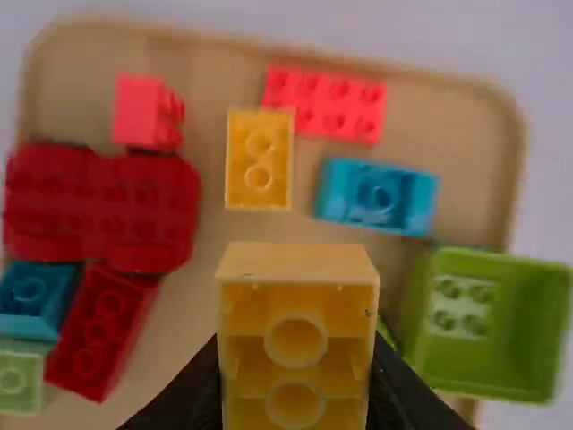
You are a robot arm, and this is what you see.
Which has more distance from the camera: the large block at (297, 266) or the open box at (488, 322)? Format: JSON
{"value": "open box"}
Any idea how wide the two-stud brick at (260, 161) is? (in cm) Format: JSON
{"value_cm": 3.2}
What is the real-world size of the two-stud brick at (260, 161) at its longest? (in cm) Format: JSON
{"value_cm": 4.9}
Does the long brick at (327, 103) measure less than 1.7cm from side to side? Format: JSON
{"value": false}
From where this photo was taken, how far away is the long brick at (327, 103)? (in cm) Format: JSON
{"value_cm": 18.4}
